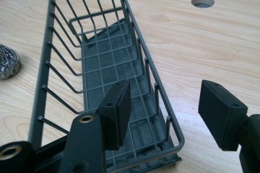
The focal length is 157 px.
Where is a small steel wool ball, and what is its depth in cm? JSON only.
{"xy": [8, 66], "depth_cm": 24.8}
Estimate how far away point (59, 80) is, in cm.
25.1
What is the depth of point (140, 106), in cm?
21.0
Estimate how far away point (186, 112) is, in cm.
20.4
